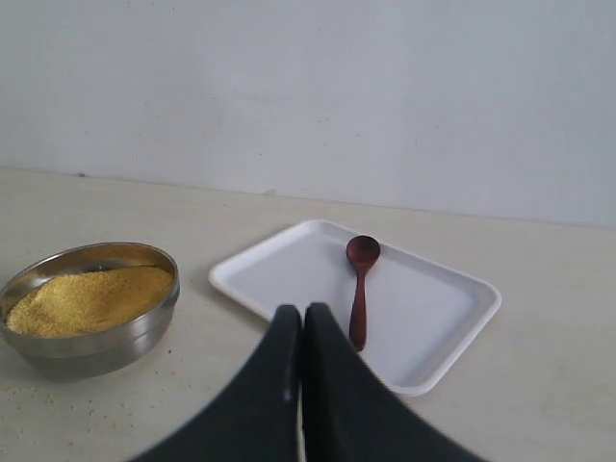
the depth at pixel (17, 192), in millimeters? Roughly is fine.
744
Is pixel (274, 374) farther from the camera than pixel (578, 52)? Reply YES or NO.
NO
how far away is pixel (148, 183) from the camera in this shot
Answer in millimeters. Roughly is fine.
782
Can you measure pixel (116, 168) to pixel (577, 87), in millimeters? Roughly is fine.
673
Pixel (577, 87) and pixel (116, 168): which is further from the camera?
pixel (116, 168)
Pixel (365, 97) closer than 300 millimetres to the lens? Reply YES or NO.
NO
